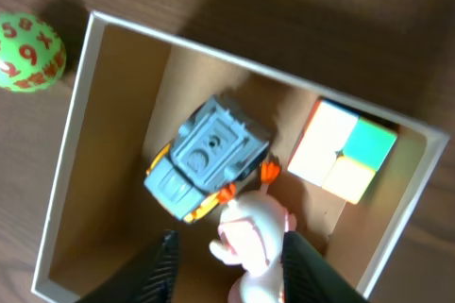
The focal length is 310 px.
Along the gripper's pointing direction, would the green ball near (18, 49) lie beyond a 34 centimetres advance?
No
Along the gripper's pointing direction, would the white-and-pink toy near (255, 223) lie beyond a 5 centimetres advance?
Yes
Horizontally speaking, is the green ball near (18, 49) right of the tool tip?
No
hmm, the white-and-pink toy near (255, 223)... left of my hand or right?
Right
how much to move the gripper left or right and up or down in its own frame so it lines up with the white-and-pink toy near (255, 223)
1.9 centimetres to the right and 7.2 centimetres down
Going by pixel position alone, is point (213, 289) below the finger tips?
Yes
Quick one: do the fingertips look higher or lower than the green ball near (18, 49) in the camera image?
Lower
